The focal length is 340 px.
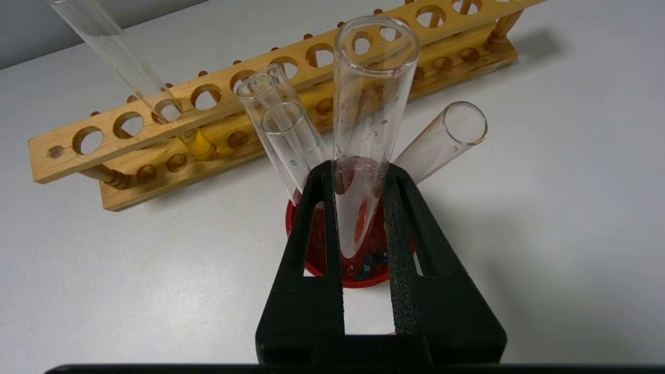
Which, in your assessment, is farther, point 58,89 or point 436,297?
point 58,89

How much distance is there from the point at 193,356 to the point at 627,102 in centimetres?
44.6

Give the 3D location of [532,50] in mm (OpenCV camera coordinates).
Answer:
(208, -136, 338)

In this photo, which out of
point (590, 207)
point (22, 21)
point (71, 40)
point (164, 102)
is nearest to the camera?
point (164, 102)

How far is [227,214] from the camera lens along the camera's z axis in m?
0.304

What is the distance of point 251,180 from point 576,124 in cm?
30.6

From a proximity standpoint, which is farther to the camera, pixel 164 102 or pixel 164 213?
pixel 164 213

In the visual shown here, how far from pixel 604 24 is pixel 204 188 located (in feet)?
1.430

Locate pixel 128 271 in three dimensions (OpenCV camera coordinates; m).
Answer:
(-0.177, 0.077, 0.293)

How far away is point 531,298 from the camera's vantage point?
0.262 meters

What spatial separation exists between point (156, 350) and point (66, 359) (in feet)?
0.249

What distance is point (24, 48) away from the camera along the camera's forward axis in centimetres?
38.2

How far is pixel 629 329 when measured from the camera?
25.0cm

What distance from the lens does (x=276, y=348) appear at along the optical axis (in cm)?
6.8

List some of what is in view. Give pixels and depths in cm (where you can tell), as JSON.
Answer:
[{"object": "dark red cup", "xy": [363, 281]}, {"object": "wooden rack", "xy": [78, 161], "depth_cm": 23.3}]

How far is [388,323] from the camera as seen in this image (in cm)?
26.3

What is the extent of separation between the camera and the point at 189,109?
9.42 inches

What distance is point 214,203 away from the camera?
1.009ft
